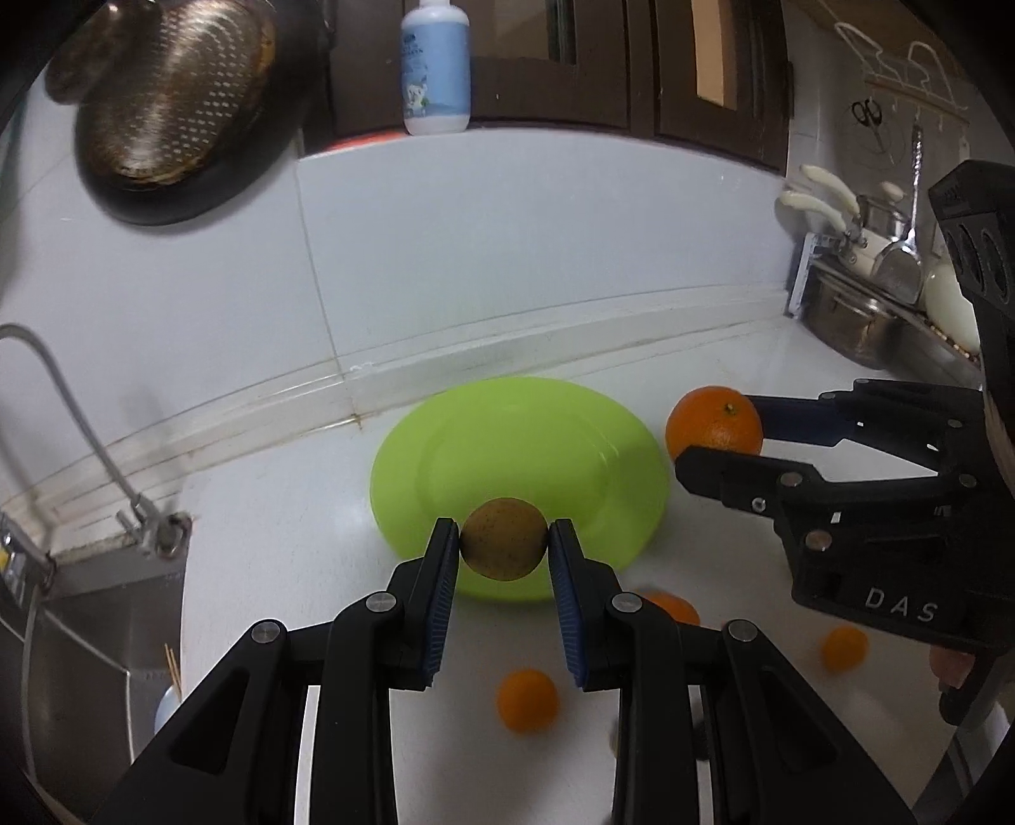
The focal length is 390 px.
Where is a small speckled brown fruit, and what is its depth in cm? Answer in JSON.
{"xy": [504, 540], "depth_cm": 11.4}
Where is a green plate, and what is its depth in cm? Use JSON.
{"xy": [570, 444], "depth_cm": 31.5}
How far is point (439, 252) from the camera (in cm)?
31.4
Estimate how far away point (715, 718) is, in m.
0.053
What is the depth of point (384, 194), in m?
0.263
